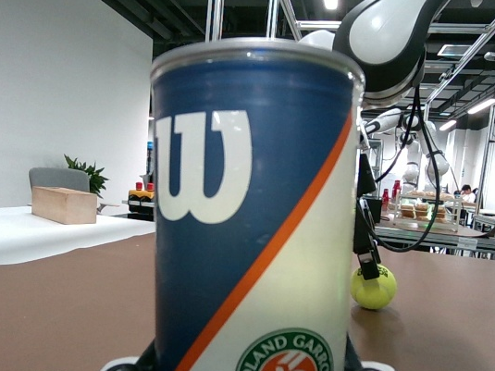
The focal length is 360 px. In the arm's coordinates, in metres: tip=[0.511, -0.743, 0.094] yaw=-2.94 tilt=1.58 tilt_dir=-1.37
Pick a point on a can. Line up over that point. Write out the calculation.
Can: at (255, 115)
Spot straight below the gripper: below the picture
Gap right in the picture ≈ -0.003 m
Gap up in the picture ≈ -0.068 m (as if seen from straight overhead; perspective puts the point's pixel above the landing spot)
Picture right, in the arm's axes = (cos(yaw), sin(yaw)) = (cos(-2.94), sin(-2.94)) = (-0.980, -0.200)
Picture up, in the arm's axes = (-sin(yaw), cos(yaw)) = (0.200, -0.980)
Move = gap right × picture right + gap up × picture up = -0.003 × (-0.980, -0.200) + (-0.068) × (0.200, -0.980) = (-0.011, 0.067) m
Goal = tip + move = (0.511, -0.743) + (-0.011, 0.067) = (0.500, -0.676) m
Length of the move = √((-0.011)² + 0.067²) = 0.068 m
Lined up before the move (within 0.02 m)? 0.068 ≥ 0.02, so no
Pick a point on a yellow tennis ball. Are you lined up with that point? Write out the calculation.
Yellow tennis ball: at (373, 293)
Spot straight below the gripper: below the picture
Gap right in the picture ≈ 0.148 m
Gap up in the picture ≈ 0.333 m
Picture right, in the arm's axes = (cos(yaw), sin(yaw)) = (cos(-2.94), sin(-2.94)) = (-0.980, -0.200)
Picture up, in the arm's axes = (-sin(yaw), cos(yaw)) = (0.200, -0.980)
Move = gap right × picture right + gap up × picture up = 0.148 × (-0.980, -0.200) + 0.333 × (0.200, -0.980) = (-0.078, -0.356) m
Goal = tip + move = (0.511, -0.743) + (-0.078, -0.356) = (0.433, -1.099) m
Length of the move = √((-0.078)² + (-0.356)²) = 0.364 m
Lined up (within 0.02 m)? 0.364 ≥ 0.02, so no
